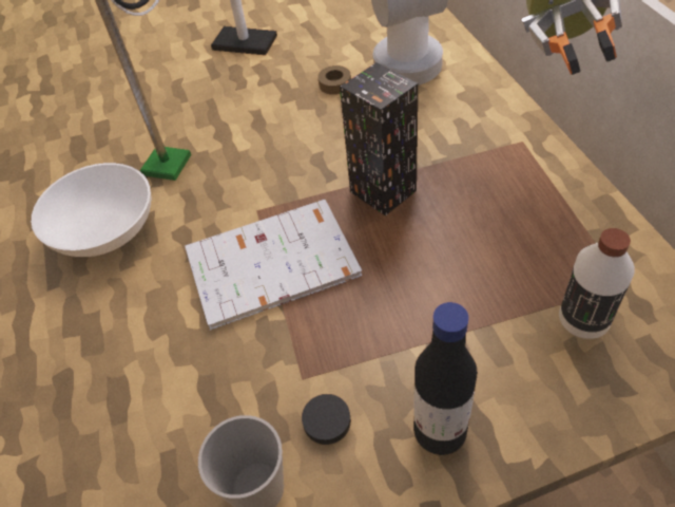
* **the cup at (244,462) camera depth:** 70 cm
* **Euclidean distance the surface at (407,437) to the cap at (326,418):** 9 cm
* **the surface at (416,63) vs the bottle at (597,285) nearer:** the bottle at (597,285)
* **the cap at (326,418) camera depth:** 72 cm
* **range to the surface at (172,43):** 127 cm
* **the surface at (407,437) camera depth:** 72 cm
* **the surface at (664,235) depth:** 112 cm
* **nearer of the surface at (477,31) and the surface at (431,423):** the surface at (431,423)
